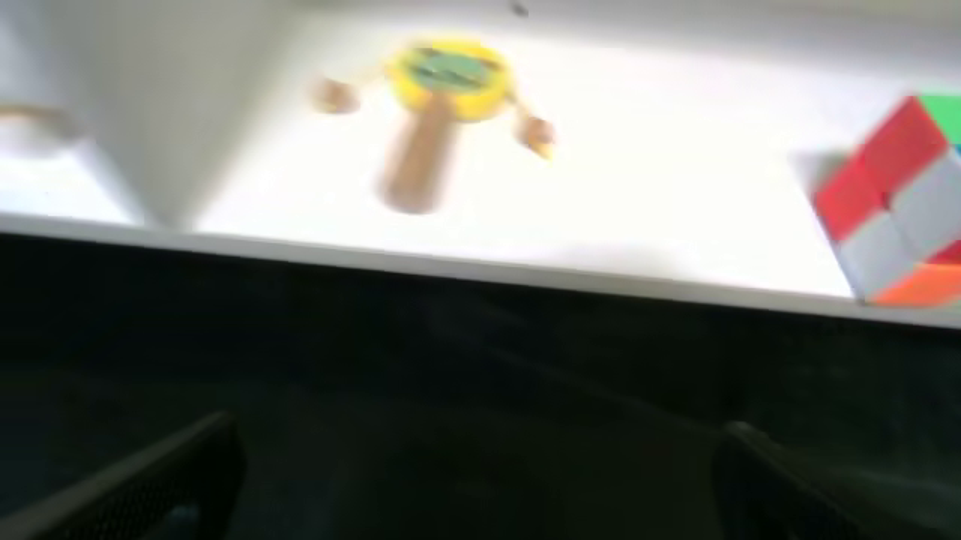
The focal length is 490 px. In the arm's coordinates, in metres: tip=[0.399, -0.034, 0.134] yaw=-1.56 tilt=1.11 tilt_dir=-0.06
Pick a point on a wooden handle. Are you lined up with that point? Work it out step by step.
Wooden handle: pixel (431, 104)
Spot straight below the gripper: (465, 485)
Offset right in the image ≈ -0.022 m
Offset up in the image ≈ 0.139 m
Image right, in the arm's axes = (cos(yaw), sin(yaw)) = (cos(-1.56), sin(-1.56)) = (0.011, -1.000)
Image up, in the arm's axes = (-sin(yaw), cos(yaw)) = (1.000, 0.011)
Move = offset right × image right + offset up × image up = -0.022 × (0.011, -1.000) + 0.139 × (1.000, 0.011) = (0.139, 0.024) m
Target = tip + move = (0.399, -0.034) + (0.139, 0.024) = (0.538, -0.010) m
Distance to move = √(0.139² + 0.024²) = 0.141 m
Lined up (within 0.02 m)? 0.141 ≥ 0.02, so no
